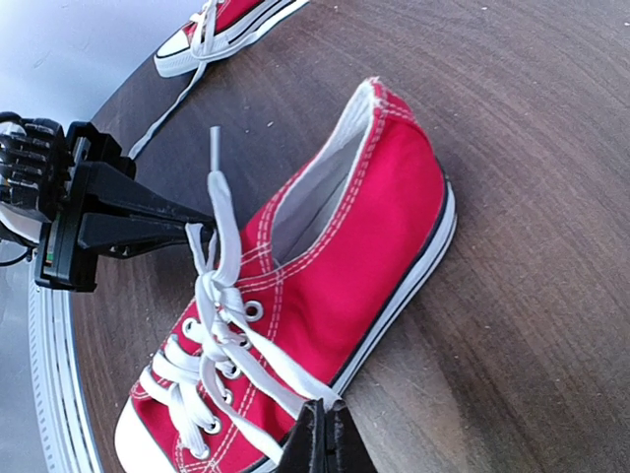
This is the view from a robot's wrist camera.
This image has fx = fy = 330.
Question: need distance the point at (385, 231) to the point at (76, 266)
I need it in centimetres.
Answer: Roughly 16.1 cm

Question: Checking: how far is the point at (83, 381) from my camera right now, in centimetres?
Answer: Roughly 24.1 cm

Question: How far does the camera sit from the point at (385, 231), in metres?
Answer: Roughly 0.129 m

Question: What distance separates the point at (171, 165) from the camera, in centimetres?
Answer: Roughly 28.4 cm

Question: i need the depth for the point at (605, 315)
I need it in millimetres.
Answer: Roughly 113 mm

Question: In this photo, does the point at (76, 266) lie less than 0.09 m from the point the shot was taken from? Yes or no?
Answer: No

